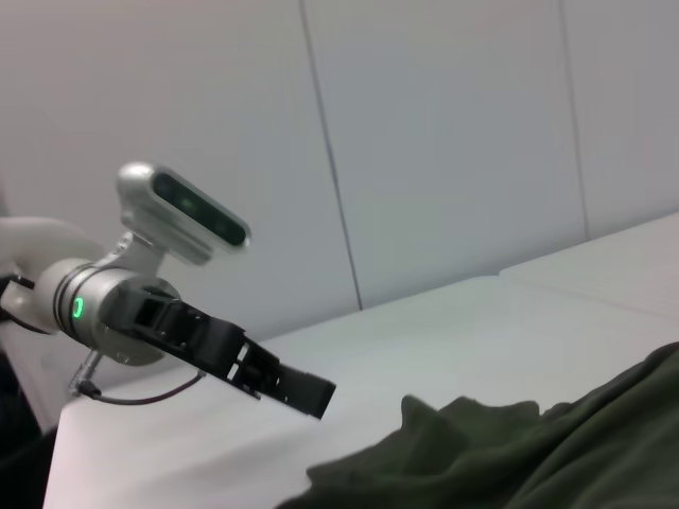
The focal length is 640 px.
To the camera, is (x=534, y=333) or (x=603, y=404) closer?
(x=603, y=404)

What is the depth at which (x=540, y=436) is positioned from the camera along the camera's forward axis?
0.427m

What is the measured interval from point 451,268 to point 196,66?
457mm

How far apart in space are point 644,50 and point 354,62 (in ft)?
1.563

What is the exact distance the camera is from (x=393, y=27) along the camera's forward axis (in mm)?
878

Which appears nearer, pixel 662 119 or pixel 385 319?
pixel 385 319

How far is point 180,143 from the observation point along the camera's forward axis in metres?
0.821

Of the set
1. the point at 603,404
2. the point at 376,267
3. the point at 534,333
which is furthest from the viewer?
the point at 376,267

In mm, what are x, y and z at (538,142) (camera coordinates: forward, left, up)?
(978, -292, 174)

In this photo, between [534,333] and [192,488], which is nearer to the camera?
[192,488]

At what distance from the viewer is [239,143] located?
2.763 feet

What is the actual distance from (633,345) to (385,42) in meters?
0.516

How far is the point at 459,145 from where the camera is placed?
93.8 cm

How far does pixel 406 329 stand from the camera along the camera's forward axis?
778 mm

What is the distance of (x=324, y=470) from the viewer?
1.579ft

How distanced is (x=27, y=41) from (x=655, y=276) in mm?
788

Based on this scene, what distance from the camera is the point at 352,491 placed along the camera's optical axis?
40.3 cm

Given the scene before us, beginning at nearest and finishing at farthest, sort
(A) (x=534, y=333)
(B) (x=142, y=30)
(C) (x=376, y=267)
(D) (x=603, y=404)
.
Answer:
1. (D) (x=603, y=404)
2. (A) (x=534, y=333)
3. (B) (x=142, y=30)
4. (C) (x=376, y=267)

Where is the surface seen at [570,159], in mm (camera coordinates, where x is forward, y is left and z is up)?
(1001, -348, 151)

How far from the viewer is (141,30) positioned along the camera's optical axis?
78.7 cm

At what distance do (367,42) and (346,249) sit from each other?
28.3 centimetres

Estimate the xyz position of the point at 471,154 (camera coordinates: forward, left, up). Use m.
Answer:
(0.946, -0.185, 0.151)

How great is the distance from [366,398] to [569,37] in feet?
2.178
